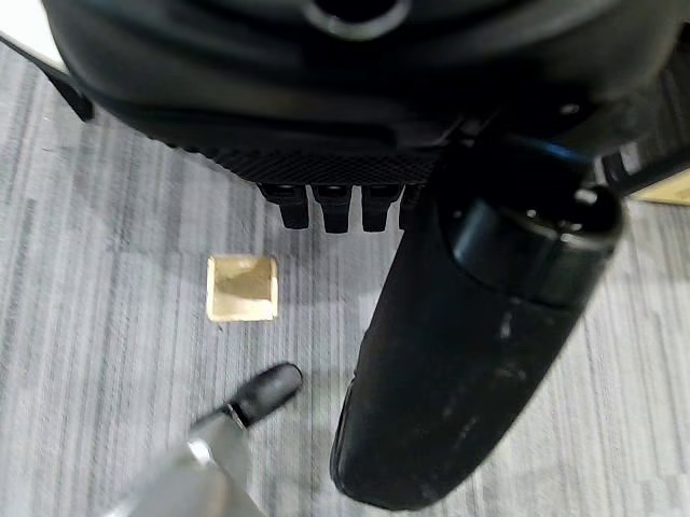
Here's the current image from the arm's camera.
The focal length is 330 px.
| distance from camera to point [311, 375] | 62 centimeters. |
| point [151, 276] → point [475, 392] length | 68 centimeters. |
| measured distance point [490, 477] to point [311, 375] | 40 centimeters. |
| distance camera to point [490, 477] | 64 centimeters. |
